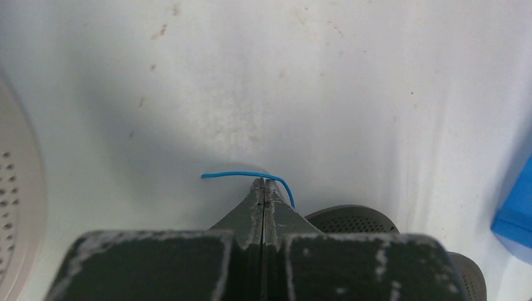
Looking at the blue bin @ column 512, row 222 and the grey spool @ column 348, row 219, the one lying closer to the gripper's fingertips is the grey spool.
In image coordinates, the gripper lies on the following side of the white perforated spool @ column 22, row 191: right.
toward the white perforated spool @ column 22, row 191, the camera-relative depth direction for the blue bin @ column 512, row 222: closer
